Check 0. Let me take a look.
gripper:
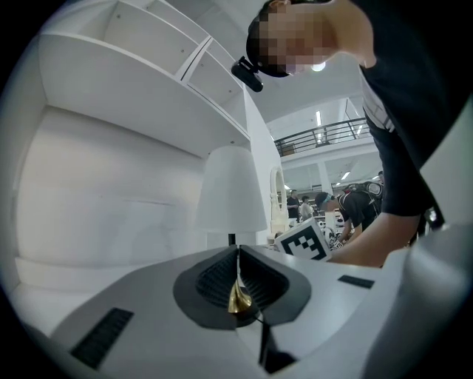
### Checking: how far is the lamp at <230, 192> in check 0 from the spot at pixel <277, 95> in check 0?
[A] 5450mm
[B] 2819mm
A

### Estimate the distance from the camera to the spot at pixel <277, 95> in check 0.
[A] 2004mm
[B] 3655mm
B

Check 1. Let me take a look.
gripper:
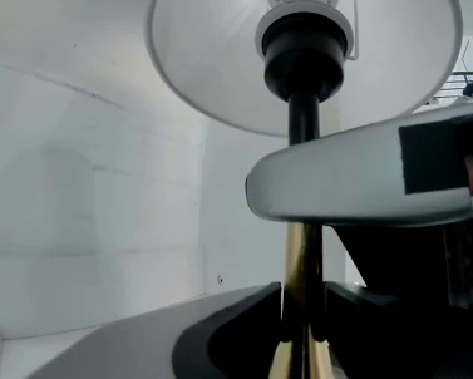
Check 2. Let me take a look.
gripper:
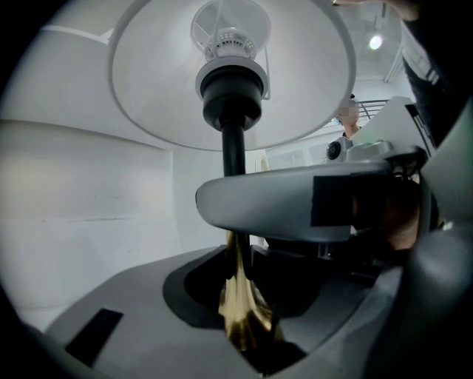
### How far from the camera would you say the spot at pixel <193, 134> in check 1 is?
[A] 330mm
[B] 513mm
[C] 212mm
A

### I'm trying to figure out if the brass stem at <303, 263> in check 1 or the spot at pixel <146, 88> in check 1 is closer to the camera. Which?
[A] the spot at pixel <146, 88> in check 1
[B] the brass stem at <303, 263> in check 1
B

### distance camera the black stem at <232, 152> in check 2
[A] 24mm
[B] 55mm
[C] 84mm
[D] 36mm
C

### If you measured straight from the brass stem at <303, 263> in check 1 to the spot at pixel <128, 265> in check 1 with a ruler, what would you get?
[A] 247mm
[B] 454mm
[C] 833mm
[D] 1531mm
A

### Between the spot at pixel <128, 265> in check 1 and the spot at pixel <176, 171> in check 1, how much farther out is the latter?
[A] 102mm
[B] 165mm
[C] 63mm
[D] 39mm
C

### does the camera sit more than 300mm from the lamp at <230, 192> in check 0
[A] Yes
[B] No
B

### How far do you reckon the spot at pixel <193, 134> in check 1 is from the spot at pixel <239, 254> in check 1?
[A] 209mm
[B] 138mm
A

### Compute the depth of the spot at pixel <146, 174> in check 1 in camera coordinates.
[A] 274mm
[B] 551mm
A

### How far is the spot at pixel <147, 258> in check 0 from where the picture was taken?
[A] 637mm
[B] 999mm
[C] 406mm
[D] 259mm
D

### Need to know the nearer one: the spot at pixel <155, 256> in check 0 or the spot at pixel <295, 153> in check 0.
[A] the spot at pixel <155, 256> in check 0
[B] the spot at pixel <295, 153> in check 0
A

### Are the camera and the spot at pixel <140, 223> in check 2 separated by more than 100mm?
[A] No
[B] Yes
B

